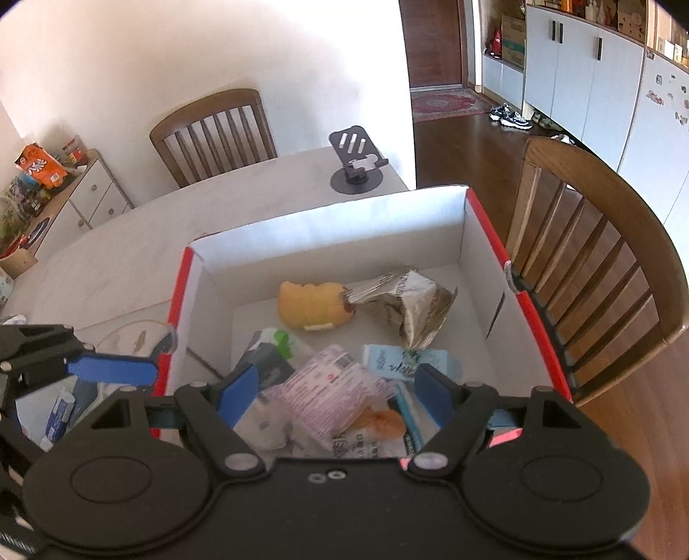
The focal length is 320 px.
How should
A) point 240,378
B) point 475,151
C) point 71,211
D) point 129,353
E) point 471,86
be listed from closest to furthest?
point 240,378 < point 129,353 < point 71,211 < point 475,151 < point 471,86

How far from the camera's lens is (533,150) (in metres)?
0.487

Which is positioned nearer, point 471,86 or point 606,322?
point 606,322

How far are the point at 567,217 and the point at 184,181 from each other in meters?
1.768

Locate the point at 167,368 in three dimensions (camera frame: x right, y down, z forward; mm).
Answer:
(-133, 58, 222)

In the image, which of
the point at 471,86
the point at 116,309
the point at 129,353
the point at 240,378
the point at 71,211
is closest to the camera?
the point at 240,378

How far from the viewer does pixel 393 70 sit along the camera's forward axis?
0.993 metres

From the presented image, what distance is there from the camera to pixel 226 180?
1.861 ft

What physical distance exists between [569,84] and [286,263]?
2.158 metres

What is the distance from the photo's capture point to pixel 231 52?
847 mm

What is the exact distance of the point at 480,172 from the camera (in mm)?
1640

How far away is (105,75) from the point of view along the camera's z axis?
2.441ft

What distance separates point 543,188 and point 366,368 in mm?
1803

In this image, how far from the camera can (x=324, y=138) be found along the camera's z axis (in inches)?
47.38

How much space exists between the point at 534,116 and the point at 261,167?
7.836 ft

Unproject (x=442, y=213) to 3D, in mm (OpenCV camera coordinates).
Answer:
(101, -79, 293)

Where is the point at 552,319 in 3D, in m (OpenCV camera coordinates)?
(0.487, 0.057, 0.611)

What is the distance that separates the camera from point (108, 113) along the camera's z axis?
2.857 ft

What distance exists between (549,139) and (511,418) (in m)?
0.606

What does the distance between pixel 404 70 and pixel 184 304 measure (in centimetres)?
119.9

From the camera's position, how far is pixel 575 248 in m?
1.135

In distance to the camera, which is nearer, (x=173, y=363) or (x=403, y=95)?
(x=173, y=363)

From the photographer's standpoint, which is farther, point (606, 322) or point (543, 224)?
point (606, 322)
